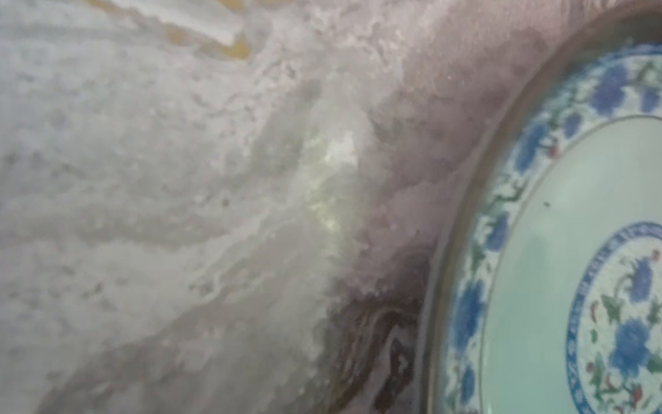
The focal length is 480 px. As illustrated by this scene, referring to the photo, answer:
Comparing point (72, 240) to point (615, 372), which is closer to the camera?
point (72, 240)

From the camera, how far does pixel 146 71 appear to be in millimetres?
81

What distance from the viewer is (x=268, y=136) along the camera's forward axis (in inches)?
3.43

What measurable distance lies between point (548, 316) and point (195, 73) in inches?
3.37

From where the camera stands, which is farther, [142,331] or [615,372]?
[615,372]

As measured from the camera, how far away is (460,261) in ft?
0.280

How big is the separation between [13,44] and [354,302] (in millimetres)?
62

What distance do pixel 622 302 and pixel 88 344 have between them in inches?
4.41

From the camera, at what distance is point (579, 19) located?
109mm

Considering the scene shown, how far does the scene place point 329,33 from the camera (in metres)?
0.089

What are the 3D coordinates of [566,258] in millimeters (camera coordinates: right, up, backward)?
(55, -11, -105)

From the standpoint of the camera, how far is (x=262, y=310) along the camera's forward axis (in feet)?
0.290

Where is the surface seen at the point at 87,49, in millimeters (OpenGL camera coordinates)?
(-33, 21, -79)

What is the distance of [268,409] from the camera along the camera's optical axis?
0.090 m

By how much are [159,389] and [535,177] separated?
78 mm

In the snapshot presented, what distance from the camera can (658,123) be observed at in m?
0.108

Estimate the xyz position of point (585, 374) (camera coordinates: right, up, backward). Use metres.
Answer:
(0.062, -0.039, -0.109)

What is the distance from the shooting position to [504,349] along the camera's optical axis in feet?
0.331

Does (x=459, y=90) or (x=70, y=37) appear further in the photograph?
(x=459, y=90)

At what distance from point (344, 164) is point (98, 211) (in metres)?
0.038
